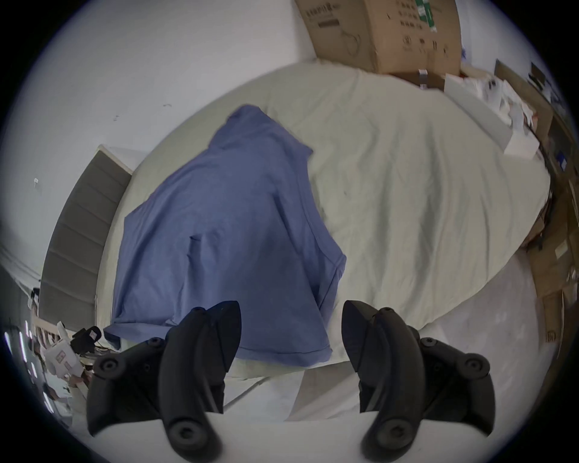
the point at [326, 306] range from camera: 179 millimeters
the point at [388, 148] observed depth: 236 millimeters
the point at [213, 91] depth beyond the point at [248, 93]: 151 millimeters
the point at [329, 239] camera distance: 204 millimeters
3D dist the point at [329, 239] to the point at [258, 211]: 111 millimeters
